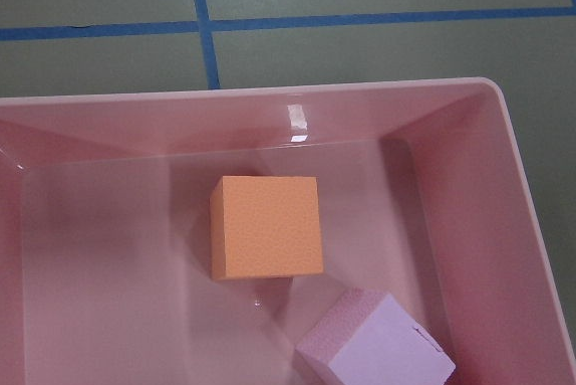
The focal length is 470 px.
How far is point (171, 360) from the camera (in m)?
0.31
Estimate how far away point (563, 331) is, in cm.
27.2
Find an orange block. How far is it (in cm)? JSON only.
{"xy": [265, 217], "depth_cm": 29.1}
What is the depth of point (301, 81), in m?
0.39
